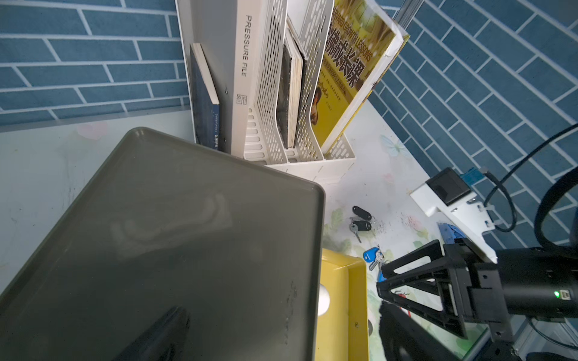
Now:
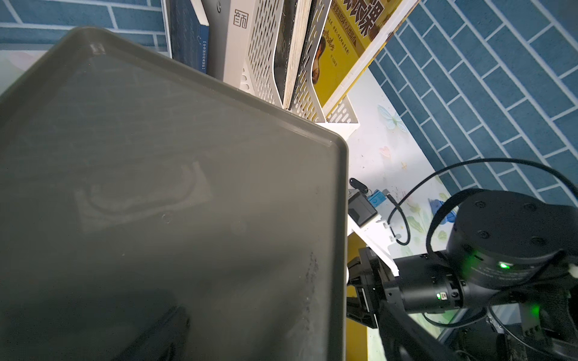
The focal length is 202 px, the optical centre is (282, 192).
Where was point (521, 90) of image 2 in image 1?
[518, 115]
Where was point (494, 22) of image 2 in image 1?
[481, 56]
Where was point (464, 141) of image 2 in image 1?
[469, 163]
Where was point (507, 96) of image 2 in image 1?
[505, 121]
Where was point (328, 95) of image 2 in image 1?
[326, 134]
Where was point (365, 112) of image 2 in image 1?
[367, 142]
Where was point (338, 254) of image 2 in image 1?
[313, 285]
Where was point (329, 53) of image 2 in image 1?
[325, 100]
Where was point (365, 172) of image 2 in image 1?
[368, 199]
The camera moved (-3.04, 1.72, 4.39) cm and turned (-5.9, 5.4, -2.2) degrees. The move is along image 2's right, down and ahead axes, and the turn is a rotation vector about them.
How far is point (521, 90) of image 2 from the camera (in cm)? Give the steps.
In image 1: (518, 115)
Lens distortion: small
Corrected for the turn = (518, 115) rotated by (5.9, -5.4, 2.2) degrees = (488, 108)
Disparity in x = 488 - 521 = -33 px
Pixels from centre = 488 - 282 = 206 px
Depth = (focal length · move right - pixels from centre · move ahead) / disparity = (202 · (-3.04) - 206 · 4.39) / (-33) = (-614.08 - 904.34) / (-33) = -1518.42 / (-33) = 46.0 cm
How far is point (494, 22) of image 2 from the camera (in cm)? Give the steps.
In image 1: (481, 56)
Lens distortion: small, but non-square pixels can throw off triangulation
Depth by eye ≈ 46.4 cm
